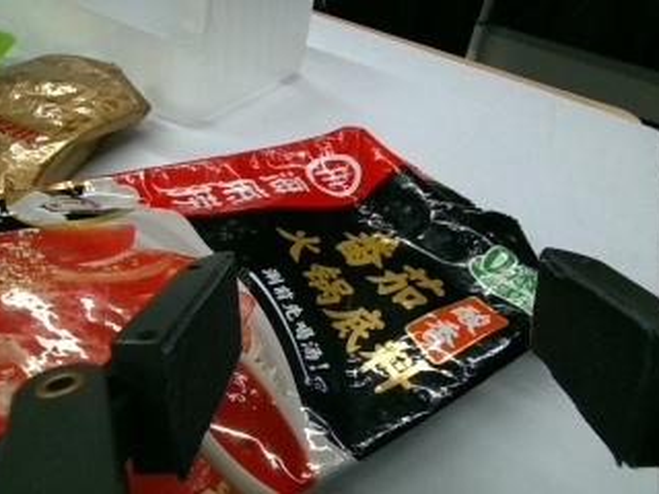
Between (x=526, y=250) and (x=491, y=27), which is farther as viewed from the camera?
(x=491, y=27)

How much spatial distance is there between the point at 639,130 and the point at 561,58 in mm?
1380

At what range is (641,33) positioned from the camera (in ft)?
4.69

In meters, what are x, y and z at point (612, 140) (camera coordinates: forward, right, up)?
(0.332, 0.217, 0.081)

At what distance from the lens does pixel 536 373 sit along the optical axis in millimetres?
170

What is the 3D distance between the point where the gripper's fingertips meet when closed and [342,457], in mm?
48

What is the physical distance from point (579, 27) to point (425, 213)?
1.77 meters

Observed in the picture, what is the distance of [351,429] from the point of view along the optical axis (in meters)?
0.12

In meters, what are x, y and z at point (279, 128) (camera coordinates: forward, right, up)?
(0.286, -0.032, 0.075)

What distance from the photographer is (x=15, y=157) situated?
19.4 cm

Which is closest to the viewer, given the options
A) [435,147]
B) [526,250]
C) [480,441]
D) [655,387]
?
[655,387]

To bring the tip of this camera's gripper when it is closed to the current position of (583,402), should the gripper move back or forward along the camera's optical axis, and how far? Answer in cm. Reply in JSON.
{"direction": "back", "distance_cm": 3.3}

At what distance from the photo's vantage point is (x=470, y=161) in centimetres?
28.3

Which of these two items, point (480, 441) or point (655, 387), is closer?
point (655, 387)

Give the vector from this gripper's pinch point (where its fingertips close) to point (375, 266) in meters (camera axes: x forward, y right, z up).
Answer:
(0.057, 0.004, -0.001)

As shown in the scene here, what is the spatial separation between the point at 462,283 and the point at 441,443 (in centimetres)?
5.6

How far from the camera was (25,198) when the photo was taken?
154mm

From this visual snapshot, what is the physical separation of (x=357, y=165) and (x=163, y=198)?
88 mm

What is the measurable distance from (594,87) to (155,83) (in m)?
1.66

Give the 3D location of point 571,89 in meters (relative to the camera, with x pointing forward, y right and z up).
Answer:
(1.535, 0.855, 0.557)

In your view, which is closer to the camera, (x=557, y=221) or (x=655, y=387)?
(x=655, y=387)

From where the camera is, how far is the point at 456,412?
6.13 inches

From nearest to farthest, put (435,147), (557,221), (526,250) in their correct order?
(526,250), (557,221), (435,147)

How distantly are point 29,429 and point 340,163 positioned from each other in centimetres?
17.9

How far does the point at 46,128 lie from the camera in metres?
0.21

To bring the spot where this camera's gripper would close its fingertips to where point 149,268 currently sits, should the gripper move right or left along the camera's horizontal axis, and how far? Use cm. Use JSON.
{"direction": "left", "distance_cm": 6.8}

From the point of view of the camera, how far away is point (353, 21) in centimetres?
205.9
